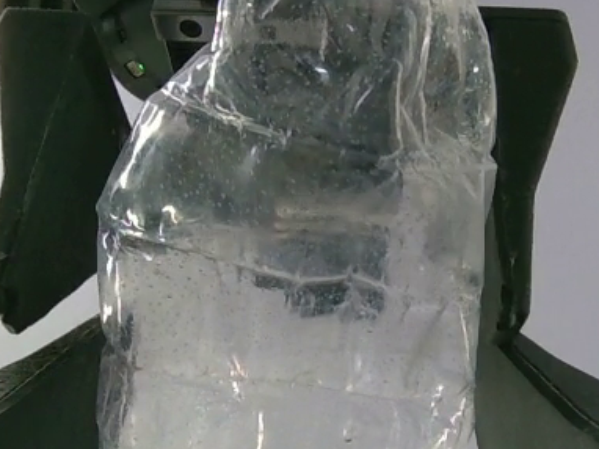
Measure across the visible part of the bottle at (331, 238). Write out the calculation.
True span ≈ 7.2 cm
Endpoints: (99, 235), (483, 241)
Span in pixels = √((483 - 99)² + (241 - 235)²) = 384 px
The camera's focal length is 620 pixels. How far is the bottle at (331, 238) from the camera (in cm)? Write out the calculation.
Distance = focal length × true span / span in pixels = 620 × 7.2 / 384 = 11.6 cm
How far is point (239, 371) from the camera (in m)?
0.114
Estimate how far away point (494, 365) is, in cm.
12.1
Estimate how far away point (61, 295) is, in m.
0.130
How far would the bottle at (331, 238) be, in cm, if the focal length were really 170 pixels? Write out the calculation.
Distance = focal length × true span / span in pixels = 170 × 7.2 / 384 = 3.2 cm
